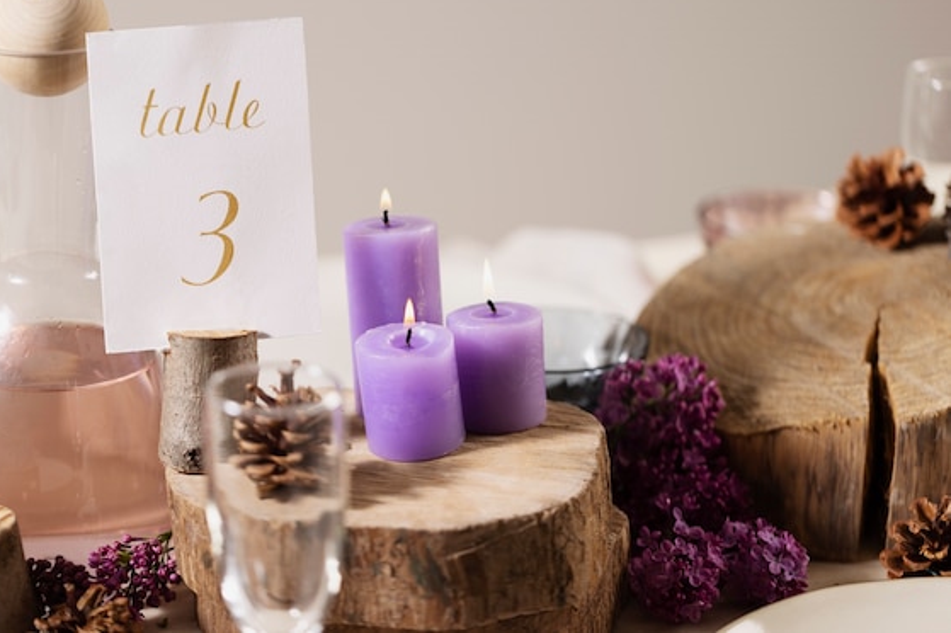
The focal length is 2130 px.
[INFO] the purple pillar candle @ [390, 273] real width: 4.7 cm.
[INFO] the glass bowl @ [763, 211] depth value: 166.2 cm.
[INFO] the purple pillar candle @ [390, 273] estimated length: 10.9 cm.
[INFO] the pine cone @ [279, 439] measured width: 5.0 cm.
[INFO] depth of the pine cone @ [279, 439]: 91.4 cm.
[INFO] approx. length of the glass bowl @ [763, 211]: 10.7 cm.
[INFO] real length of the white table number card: 14.6 cm.
